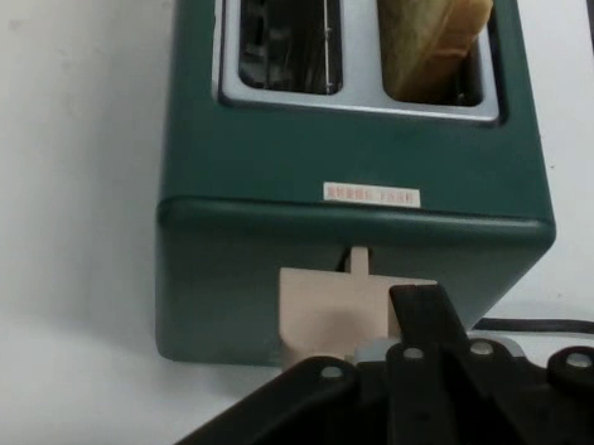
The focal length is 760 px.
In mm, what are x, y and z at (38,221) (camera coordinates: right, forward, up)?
(-133, 394, 1)

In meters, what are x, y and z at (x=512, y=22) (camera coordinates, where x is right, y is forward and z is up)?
(0.079, 0.282, 0.073)

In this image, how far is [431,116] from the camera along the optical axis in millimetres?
254

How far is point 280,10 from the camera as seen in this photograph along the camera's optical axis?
380mm

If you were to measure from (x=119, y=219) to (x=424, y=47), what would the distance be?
19.6cm

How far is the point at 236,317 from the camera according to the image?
30.4cm

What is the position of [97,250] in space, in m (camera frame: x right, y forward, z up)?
(-0.102, 0.392, -0.014)

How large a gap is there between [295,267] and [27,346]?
17.3 centimetres

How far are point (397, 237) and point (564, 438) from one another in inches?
5.13

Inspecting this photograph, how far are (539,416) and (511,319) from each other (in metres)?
0.300

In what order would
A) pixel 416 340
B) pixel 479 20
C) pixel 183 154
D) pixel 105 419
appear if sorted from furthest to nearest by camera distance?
pixel 105 419, pixel 479 20, pixel 183 154, pixel 416 340

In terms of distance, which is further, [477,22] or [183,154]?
[477,22]

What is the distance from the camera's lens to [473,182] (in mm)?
245

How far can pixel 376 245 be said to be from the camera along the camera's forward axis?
0.240 meters

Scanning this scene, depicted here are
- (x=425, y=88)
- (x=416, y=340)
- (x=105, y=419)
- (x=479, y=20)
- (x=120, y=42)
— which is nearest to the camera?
(x=416, y=340)

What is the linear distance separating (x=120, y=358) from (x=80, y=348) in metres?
0.020

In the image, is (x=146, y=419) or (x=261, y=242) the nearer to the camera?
(x=261, y=242)

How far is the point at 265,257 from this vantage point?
9.79 inches

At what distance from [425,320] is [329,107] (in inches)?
4.02

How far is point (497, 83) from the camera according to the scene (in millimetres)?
270

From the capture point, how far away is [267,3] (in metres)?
0.380

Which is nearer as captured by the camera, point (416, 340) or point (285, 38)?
point (416, 340)

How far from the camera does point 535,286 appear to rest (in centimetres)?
42.0
